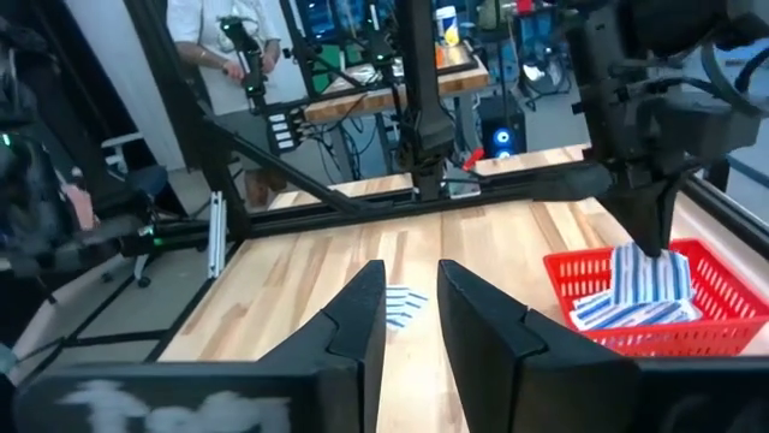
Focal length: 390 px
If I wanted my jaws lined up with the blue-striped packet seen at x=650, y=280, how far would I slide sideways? Looks like 0.240 metres to the right.
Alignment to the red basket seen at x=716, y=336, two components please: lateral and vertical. Approximately 0.264 metres to the right and 0.149 metres down.
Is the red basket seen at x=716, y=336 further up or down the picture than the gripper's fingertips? In the picture, the red basket seen at x=716, y=336 appears further down.
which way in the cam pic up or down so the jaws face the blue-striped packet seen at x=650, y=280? Move down in the image.
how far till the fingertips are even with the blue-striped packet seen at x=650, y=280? 0.221 metres ahead.
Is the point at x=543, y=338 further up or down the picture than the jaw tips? The point at x=543, y=338 is further down in the picture.
